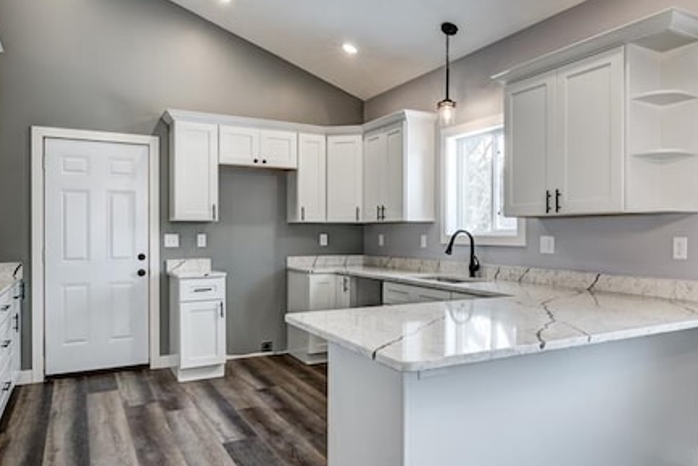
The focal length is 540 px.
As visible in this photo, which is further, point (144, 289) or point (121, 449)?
point (144, 289)

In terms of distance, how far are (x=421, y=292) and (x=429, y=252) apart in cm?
101

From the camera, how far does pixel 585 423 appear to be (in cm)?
220

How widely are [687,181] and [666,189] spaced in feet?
0.35

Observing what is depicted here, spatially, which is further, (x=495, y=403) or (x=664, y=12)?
(x=664, y=12)

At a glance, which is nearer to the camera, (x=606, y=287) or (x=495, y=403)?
(x=495, y=403)

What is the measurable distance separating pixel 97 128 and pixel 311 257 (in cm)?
231

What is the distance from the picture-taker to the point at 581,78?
2883 mm

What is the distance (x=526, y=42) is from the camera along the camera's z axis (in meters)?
3.84

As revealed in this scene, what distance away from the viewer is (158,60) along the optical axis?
202 inches

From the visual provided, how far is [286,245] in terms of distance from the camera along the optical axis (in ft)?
18.6

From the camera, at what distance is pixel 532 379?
6.77 ft

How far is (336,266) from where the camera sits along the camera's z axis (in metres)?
5.76

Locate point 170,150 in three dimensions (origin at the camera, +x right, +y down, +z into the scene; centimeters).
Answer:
(-163, -76, 511)

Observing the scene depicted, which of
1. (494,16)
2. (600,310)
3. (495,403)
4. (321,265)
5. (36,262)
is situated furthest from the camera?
(321,265)

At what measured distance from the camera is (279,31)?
5076 millimetres

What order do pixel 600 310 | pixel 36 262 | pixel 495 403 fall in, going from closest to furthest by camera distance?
pixel 495 403 < pixel 600 310 < pixel 36 262

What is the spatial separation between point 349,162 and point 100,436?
3.20 metres

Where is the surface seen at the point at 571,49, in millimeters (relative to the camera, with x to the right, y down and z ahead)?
(1215, -1001, 2853)

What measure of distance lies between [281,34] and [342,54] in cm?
59

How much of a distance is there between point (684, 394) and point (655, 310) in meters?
0.58

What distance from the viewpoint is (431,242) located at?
489cm

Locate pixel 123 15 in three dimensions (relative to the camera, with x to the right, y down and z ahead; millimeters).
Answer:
(-2003, -1946, 5011)
